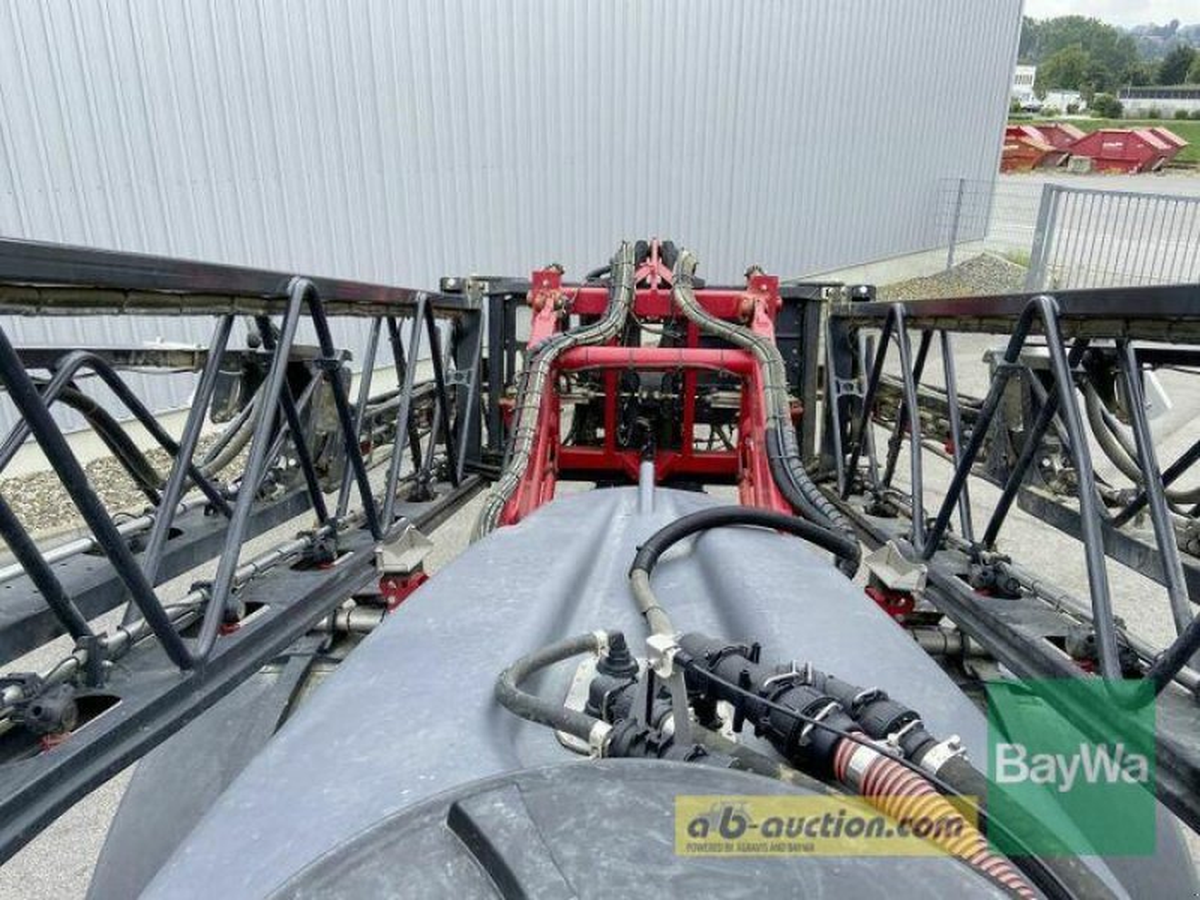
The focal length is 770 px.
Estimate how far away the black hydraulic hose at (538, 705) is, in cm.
103.9
